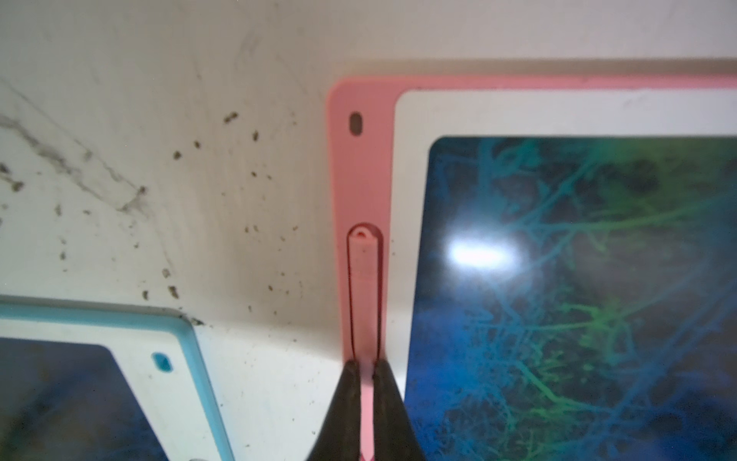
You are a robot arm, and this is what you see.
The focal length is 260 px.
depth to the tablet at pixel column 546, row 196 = 7 cm
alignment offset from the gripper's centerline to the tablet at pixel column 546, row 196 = right 5 cm, up 6 cm
